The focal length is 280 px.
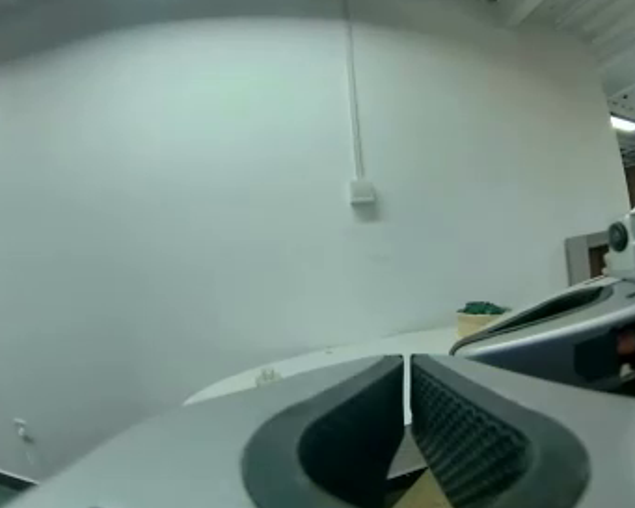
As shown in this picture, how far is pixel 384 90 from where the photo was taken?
1102 mm

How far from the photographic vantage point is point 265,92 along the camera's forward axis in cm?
108.4

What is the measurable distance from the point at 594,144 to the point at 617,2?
1131 mm

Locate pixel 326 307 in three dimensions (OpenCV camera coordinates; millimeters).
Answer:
(32, 208, 1100)

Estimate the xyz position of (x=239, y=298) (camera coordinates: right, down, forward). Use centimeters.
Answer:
(-29.2, 16.7, 108.7)

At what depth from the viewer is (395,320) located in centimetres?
111.1

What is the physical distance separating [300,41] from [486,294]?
4.790 feet

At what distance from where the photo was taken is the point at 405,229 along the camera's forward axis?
111.0 cm

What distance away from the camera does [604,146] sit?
1181mm

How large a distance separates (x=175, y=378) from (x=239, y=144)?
0.93 metres

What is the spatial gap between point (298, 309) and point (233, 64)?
1058 millimetres

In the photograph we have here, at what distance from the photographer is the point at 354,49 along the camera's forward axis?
3.586 ft

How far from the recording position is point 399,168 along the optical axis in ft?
3.63

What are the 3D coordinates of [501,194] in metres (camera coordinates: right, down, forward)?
(0.880, -0.275, 1.134)

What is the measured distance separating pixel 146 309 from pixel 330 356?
71.3 centimetres

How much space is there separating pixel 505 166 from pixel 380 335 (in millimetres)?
1021

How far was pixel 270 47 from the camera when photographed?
1.08 metres

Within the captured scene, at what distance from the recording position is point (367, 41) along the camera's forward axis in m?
1.09
